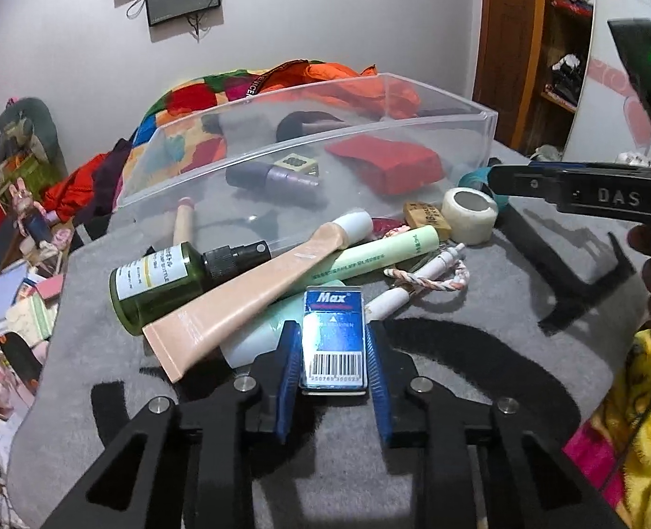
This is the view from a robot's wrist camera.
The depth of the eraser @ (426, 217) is 0.179 m.
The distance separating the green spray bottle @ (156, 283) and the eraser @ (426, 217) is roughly 0.164 m.
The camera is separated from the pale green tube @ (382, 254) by 0.157 m.
